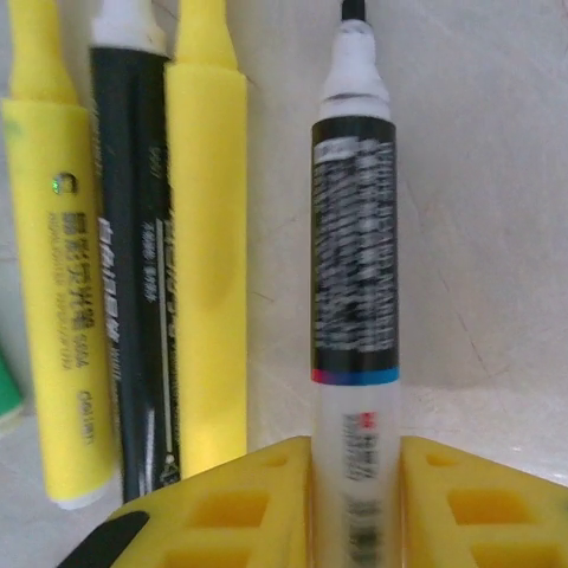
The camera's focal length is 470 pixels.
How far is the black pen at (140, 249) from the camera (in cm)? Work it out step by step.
Physical span ~ 1.5 cm
Endpoints: (101, 251), (171, 249)
Span in pixels = sqrt((171 - 101)**2 + (251 - 249)**2) = 70 px
Distance from the camera = focal length * physical span / span in pixels = 470 * 1.5 / 70 = 10.1 cm
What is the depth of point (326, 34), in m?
0.090
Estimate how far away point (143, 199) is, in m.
0.091
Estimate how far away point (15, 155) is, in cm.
9.2
